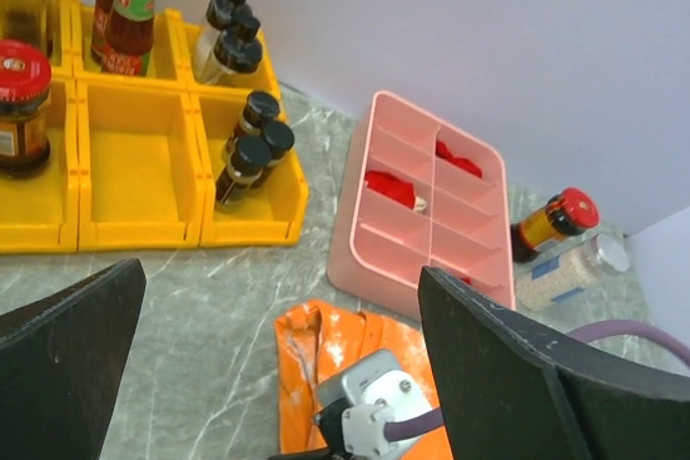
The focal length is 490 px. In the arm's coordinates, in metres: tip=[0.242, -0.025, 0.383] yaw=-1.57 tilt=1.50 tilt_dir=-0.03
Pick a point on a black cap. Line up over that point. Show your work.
Black cap: at (249, 156)
Where the gripper would land: (113, 453)
Offset right in the picture ≈ 0.062 m
Offset up in the picture ≈ 0.276 m
Picture right, in the arm's axes = (cos(yaw), sin(yaw)) = (cos(-1.57), sin(-1.57)) = (0.001, -1.000)
Picture up, in the arm's axes = (-sin(yaw), cos(yaw)) = (1.000, 0.001)
Move = offset right × picture right + offset up × picture up = 0.062 × (0.001, -1.000) + 0.276 × (1.000, 0.001) = (0.276, -0.062) m
Goal = tip + move = (0.242, -0.025) + (0.276, -0.062) = (0.518, -0.087) m
Length of the move = √(0.276² + (-0.062)²) = 0.283 m
Lined up before the move (within 0.02 m)? 0.283 ≥ 0.02, so no
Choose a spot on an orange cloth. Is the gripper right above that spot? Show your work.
Orange cloth: at (322, 339)
Where the gripper would land: (113, 453)
Offset right in the picture ≈ 0.178 m
Offset up in the picture ≈ 0.118 m
Picture right, in the arm's axes = (cos(yaw), sin(yaw)) = (cos(-1.57), sin(-1.57)) = (0.001, -1.000)
Picture up, in the arm's axes = (-sin(yaw), cos(yaw)) = (1.000, 0.001)
Move = offset right × picture right + offset up × picture up = 0.178 × (0.001, -1.000) + 0.118 × (1.000, 0.001) = (0.118, -0.178) m
Goal = tip + move = (0.242, -0.025) + (0.118, -0.178) = (0.360, -0.203) m
Length of the move = √(0.118² + (-0.178)²) = 0.214 m
Lined up (within 0.02 m)? 0.214 ≥ 0.02, so no
